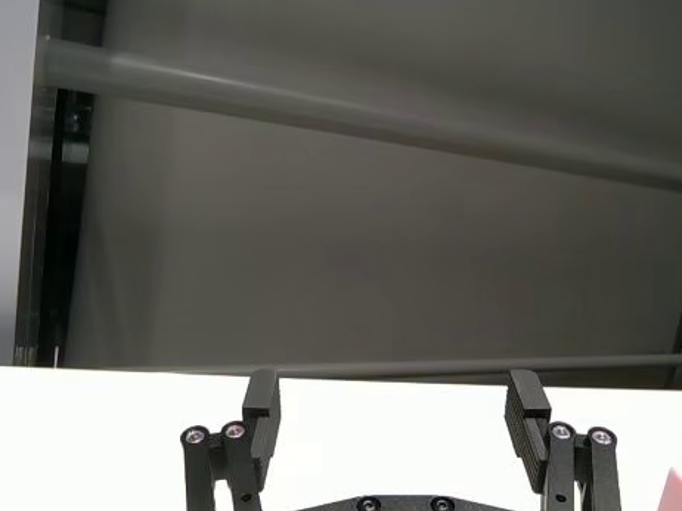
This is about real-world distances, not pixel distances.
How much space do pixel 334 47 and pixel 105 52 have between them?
1.297ft

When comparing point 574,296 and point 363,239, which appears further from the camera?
point 574,296

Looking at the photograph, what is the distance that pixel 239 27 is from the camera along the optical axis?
2.703 feet

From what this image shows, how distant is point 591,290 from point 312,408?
0.975m

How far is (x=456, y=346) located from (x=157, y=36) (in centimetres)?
76.2

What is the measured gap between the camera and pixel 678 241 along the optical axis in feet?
4.285

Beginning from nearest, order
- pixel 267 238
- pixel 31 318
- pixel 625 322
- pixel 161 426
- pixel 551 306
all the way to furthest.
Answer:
pixel 161 426
pixel 31 318
pixel 267 238
pixel 551 306
pixel 625 322

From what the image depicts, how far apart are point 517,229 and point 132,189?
70.0 cm

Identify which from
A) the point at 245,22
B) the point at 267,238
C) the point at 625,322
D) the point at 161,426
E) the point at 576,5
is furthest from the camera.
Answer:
the point at 625,322

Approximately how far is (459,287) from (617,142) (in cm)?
46.7

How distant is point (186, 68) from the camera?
2.016ft

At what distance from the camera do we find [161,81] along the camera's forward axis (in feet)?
1.968

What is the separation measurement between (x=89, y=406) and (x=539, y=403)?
0.338 m

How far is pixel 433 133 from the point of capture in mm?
744

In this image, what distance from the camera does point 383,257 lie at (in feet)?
3.319

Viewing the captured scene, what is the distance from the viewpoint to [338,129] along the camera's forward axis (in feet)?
2.302

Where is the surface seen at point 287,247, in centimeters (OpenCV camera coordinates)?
(-8.6, -1.4, 93.8)

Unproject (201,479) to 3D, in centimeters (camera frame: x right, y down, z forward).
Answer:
(-3.2, 5.1, 13.6)

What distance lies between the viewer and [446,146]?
0.763m

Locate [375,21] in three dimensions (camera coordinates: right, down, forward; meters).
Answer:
(0.055, -0.369, 0.894)

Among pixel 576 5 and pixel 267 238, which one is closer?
pixel 267 238

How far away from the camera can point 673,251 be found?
1311 millimetres
